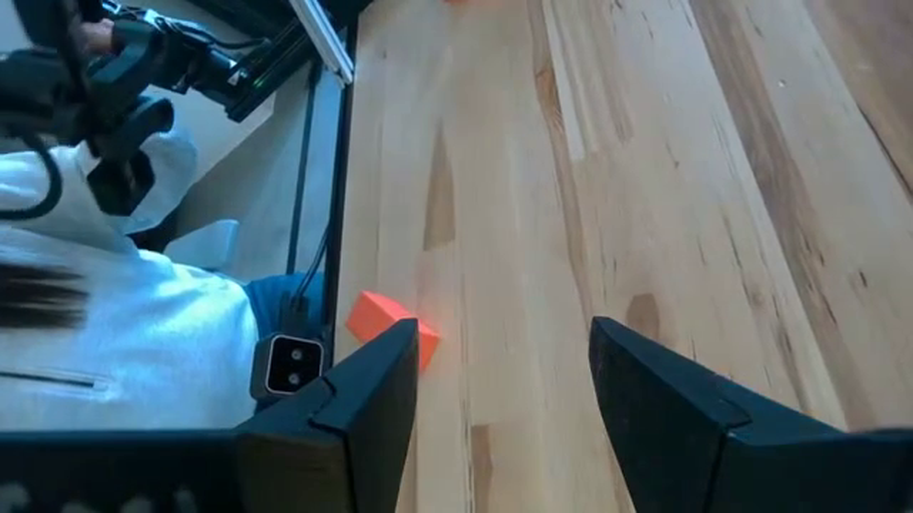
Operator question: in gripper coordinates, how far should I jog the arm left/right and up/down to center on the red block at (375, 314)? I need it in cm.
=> 7.2 to the left / 9.1 down
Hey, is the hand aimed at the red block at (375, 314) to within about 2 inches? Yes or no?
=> no
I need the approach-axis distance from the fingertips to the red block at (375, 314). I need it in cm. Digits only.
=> 18.5
